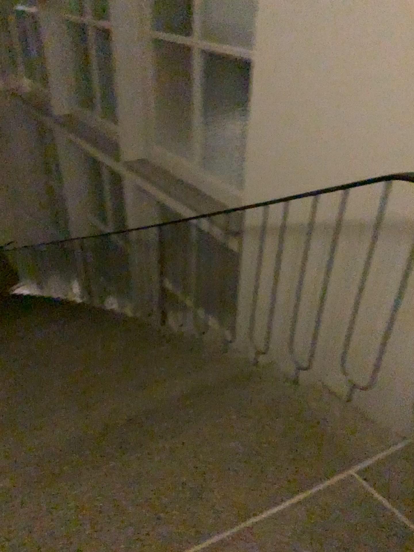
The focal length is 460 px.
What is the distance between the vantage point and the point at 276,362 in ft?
8.32

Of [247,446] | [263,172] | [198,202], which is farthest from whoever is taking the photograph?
[198,202]

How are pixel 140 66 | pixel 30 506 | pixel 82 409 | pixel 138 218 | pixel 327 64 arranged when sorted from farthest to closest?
pixel 138 218, pixel 140 66, pixel 82 409, pixel 327 64, pixel 30 506

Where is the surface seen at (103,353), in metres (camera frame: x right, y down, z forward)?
(-0.69, 0.56, 3.08)

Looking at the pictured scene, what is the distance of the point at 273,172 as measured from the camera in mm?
2348

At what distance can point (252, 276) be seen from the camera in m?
2.66

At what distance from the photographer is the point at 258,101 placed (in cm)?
228

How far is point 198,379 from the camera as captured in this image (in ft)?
7.35

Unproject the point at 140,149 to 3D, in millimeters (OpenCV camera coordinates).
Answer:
(-549, -1010, 3828)

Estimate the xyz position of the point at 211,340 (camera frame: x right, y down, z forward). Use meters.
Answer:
(0.03, 0.42, 2.75)

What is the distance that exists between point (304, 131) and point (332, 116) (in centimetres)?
18

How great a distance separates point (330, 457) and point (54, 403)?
4.72 feet

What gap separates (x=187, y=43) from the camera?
9.69 feet

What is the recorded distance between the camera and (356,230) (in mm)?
2039

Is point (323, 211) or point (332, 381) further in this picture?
point (332, 381)

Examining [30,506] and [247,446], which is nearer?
[30,506]

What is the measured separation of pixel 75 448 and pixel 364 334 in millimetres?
1379

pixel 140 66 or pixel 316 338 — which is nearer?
pixel 316 338

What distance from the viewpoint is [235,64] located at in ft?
8.75

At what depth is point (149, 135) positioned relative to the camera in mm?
3816

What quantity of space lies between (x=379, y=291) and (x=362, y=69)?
93 centimetres

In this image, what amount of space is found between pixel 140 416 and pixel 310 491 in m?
0.79

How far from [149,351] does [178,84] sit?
190 centimetres
